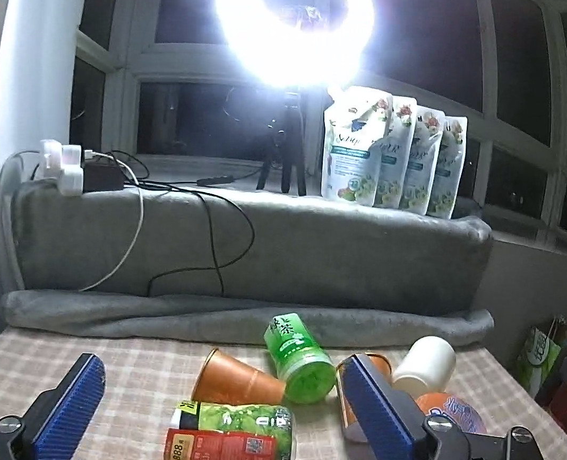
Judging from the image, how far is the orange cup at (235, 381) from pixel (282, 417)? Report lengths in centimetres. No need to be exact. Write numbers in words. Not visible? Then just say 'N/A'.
Eight centimetres.
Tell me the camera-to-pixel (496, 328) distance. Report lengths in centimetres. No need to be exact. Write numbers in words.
Sixty centimetres.
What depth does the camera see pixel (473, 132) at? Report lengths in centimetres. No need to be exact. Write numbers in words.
One hundred thirty-one centimetres.
